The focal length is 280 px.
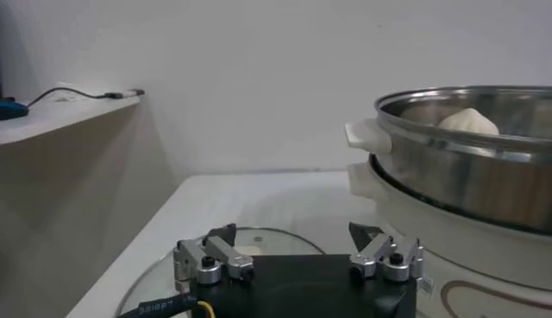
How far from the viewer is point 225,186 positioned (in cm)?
66.6

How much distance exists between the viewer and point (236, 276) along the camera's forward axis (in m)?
0.155

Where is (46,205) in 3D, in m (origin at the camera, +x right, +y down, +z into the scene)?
(-0.682, 0.127, 0.822)

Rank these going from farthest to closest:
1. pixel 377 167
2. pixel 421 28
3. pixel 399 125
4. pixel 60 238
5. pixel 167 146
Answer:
pixel 60 238
pixel 167 146
pixel 421 28
pixel 377 167
pixel 399 125

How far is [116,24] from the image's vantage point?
0.635 m

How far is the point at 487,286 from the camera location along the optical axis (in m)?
0.253

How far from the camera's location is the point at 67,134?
0.736m

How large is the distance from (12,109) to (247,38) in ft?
1.446

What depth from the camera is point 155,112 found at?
701mm

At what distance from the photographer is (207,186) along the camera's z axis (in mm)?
672

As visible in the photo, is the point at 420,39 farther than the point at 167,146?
No

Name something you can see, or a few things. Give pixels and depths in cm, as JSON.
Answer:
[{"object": "steamer", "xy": [466, 173], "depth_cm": 23.1}]

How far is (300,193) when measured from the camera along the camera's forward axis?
61.0 centimetres

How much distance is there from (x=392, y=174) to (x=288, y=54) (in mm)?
413

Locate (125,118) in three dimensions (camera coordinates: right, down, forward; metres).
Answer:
(-0.387, -0.108, 0.712)

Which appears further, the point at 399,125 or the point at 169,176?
the point at 169,176

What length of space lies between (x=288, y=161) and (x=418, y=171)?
0.457 m

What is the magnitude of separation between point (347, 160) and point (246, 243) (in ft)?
1.168
